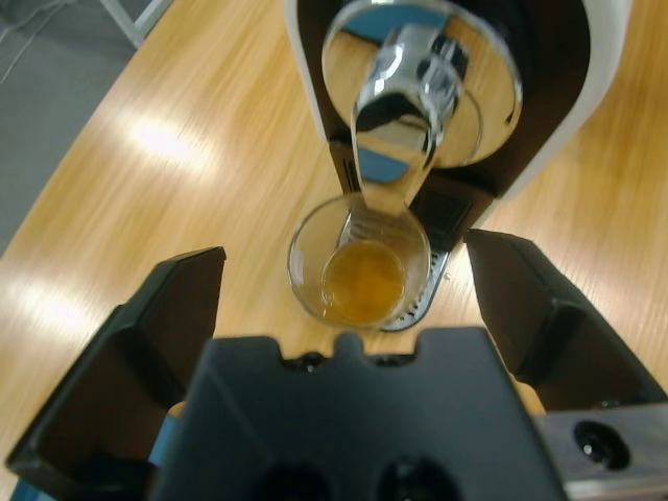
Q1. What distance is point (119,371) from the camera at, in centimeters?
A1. 7.1

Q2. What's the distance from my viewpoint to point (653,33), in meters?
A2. 0.285

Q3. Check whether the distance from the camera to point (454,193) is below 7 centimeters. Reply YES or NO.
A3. NO.

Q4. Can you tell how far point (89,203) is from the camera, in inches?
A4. 12.2

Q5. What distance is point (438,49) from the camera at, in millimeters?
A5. 82

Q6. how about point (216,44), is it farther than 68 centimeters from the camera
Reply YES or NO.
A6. NO.

